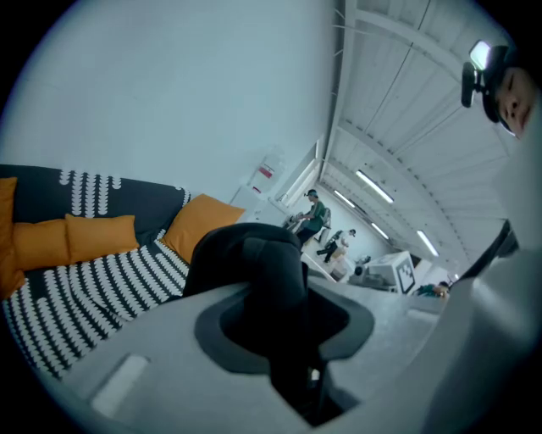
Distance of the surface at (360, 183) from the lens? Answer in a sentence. Along the camera's viewing axis, the surface at (360, 183) is 3.74 metres out.
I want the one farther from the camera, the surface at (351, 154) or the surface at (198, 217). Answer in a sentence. Given the surface at (351, 154) and the surface at (198, 217), the farther one from the lens is the surface at (351, 154).
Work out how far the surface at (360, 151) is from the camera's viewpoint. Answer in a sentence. The surface at (360, 151) sits 2.62 metres from the camera.
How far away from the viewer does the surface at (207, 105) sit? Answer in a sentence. The picture puts the surface at (207, 105) at a depth of 0.58 metres.
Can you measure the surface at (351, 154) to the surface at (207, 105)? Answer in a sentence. The vector from the surface at (351, 154) to the surface at (207, 105) has a length of 3.63 metres.
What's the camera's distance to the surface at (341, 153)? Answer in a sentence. From the viewpoint of this photo, the surface at (341, 153) is 3.30 metres away.
